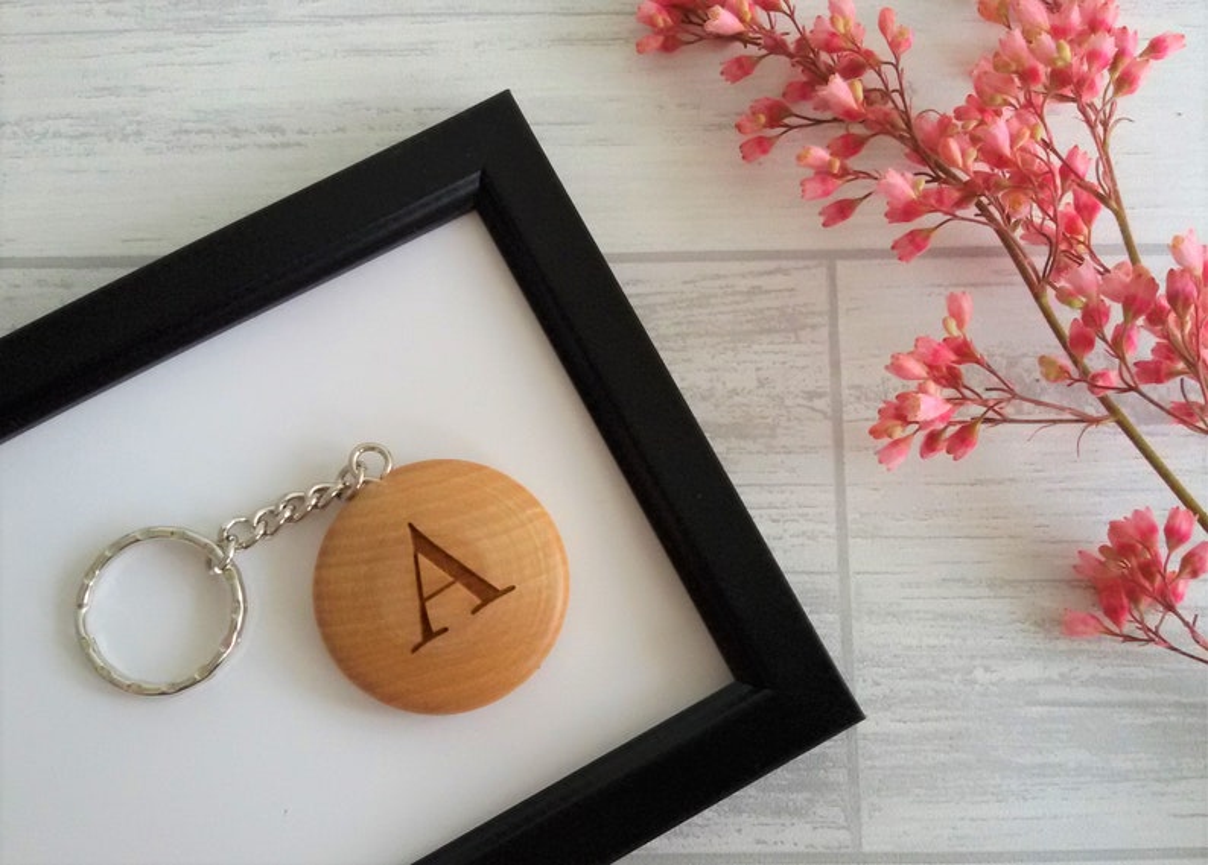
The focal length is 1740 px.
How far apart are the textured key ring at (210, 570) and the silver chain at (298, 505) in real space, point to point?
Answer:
roughly 1.7 cm
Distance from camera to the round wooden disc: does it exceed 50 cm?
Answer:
no
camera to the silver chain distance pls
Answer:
The silver chain sits about 27.6 cm away.
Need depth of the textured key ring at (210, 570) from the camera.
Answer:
Approximately 27.3 cm.
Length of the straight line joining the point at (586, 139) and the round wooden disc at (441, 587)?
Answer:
~8.8 cm
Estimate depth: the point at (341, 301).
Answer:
The point at (341, 301) sits about 28.3 cm away.
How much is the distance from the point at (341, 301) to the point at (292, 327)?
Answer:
Approximately 0.9 cm.
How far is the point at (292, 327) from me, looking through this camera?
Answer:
Around 28.1 cm.
